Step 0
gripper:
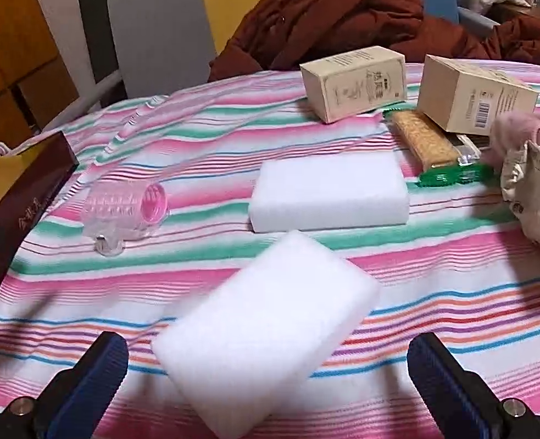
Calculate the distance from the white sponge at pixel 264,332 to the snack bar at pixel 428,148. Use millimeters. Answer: 176
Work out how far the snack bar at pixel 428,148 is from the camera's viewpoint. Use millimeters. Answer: 222
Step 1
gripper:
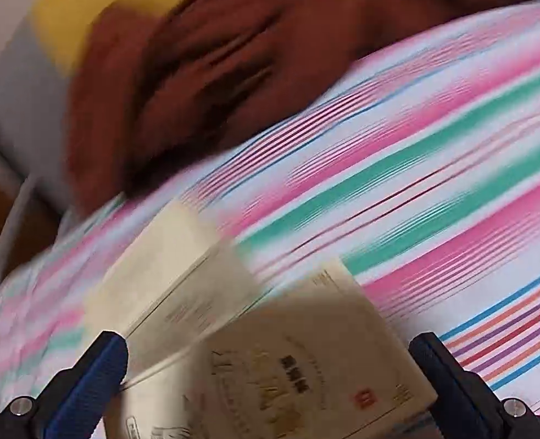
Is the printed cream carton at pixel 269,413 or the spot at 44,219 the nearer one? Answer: printed cream carton at pixel 269,413
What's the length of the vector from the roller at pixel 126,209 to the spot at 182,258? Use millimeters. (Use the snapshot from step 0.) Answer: 58
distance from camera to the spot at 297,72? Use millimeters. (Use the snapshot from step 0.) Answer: 435
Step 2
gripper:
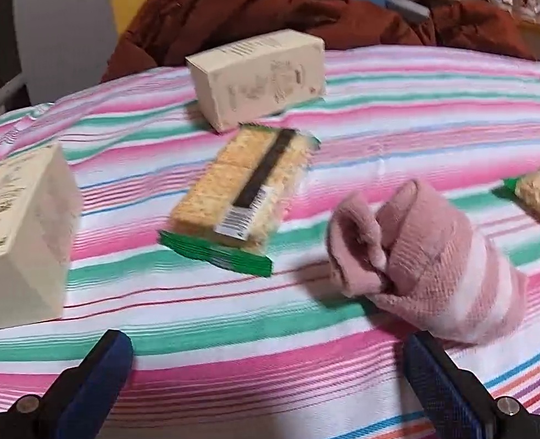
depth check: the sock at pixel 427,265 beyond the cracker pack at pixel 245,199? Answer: no
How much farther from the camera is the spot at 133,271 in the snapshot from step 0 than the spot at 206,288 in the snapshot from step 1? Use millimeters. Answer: 66
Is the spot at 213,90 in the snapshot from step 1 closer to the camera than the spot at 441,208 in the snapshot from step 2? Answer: no
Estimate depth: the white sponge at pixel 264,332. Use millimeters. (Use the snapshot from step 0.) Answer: 135
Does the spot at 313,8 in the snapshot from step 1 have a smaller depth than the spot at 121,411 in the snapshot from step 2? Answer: no
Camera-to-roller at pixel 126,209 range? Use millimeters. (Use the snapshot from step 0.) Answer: 226
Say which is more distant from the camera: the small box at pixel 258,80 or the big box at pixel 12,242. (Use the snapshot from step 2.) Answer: small box
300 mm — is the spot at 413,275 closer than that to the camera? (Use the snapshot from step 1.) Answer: yes
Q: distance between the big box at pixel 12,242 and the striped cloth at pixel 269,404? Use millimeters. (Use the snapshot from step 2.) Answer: 118
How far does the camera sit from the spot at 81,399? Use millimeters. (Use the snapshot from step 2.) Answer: 71
